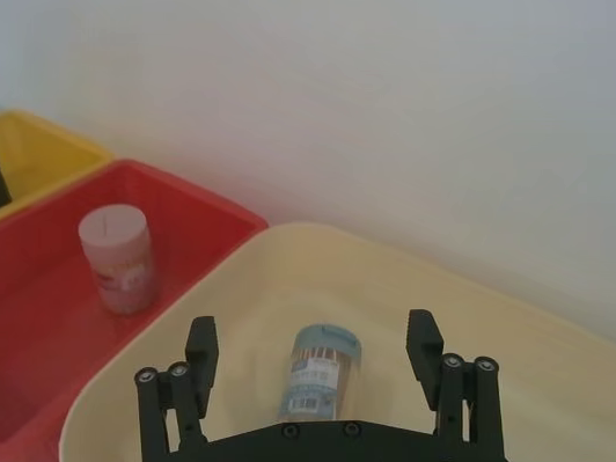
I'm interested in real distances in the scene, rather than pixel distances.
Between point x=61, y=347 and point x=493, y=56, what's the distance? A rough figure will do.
around 36 cm
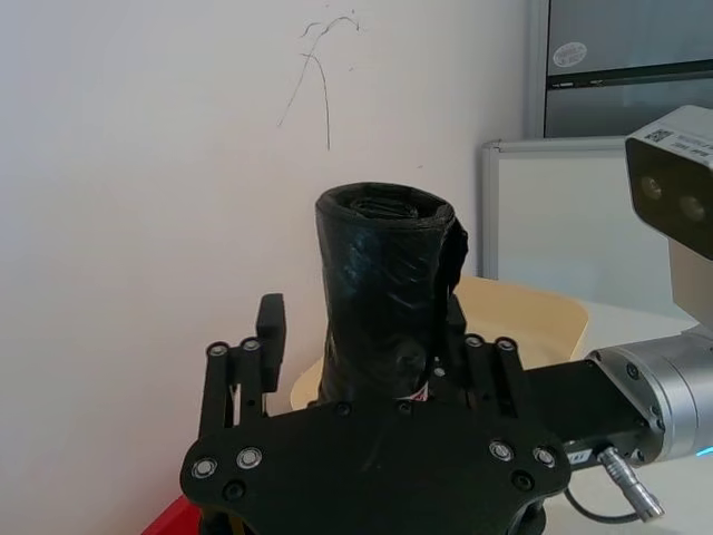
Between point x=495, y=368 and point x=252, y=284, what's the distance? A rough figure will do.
around 36 cm
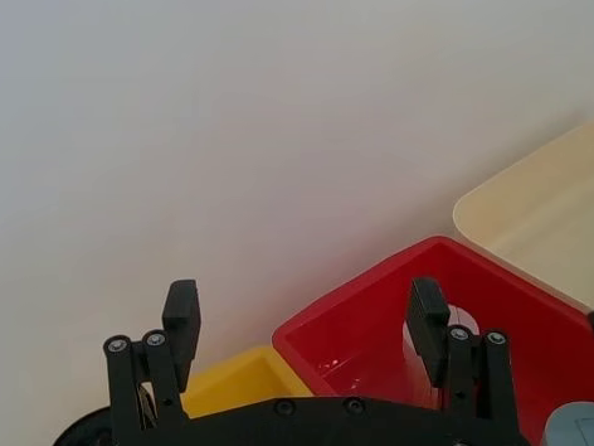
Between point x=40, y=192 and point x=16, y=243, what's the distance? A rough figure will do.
around 4 cm
